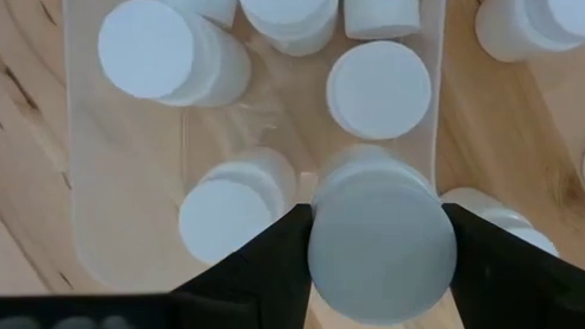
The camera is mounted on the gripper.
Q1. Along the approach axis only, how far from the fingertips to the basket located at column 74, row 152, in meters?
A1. roughly 0.106 m

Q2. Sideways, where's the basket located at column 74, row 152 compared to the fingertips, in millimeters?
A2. 164 mm left

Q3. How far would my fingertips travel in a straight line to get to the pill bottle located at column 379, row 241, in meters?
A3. roughly 0.021 m

